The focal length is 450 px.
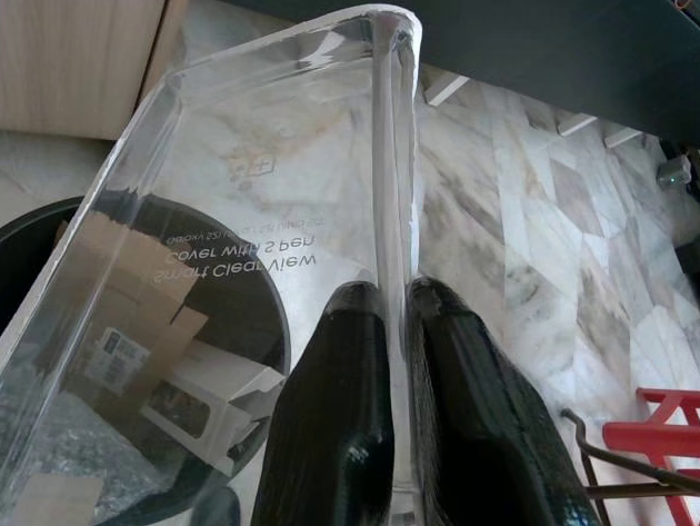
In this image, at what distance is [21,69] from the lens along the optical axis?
0.463m

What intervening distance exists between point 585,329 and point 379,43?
4.531ft

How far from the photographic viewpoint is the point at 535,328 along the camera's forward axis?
1161 mm

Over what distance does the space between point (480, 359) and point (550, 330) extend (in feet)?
4.128

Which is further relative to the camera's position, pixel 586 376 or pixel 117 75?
pixel 586 376

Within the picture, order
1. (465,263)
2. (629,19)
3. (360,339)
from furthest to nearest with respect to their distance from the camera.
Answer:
1. (465,263)
2. (629,19)
3. (360,339)

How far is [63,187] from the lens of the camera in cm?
66.5

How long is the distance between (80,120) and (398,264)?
0.615 metres

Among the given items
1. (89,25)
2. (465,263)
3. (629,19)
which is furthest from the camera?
(465,263)

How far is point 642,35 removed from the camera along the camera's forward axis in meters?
0.881

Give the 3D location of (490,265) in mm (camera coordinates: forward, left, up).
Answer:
(1125, -352, -6)

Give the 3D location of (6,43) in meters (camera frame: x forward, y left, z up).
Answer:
(0.429, 0.325, 0.207)

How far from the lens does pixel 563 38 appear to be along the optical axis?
844mm

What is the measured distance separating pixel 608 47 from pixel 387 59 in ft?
3.243

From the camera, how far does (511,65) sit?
0.886m

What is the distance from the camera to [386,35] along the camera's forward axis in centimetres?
13.1

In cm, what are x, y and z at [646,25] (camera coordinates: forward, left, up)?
(85.5, -56.8, 45.7)

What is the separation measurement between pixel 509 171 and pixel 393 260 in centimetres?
129.8

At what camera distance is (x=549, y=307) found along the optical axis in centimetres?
122.7

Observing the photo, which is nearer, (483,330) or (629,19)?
(483,330)

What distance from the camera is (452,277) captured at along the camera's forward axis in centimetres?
102.8

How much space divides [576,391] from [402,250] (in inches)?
50.70

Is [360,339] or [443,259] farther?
[443,259]
